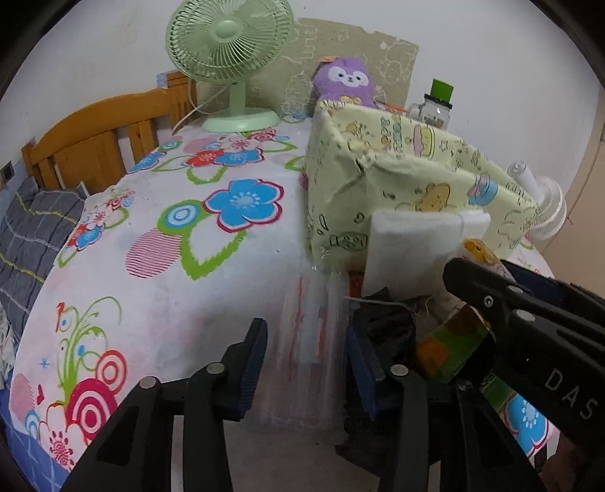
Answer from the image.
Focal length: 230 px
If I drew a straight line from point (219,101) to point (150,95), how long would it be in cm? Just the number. 20.5
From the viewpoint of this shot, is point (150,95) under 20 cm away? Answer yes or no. No
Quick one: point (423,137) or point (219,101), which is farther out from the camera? point (219,101)
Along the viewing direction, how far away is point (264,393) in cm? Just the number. 11.6
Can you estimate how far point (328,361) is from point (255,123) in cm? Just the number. 44.2
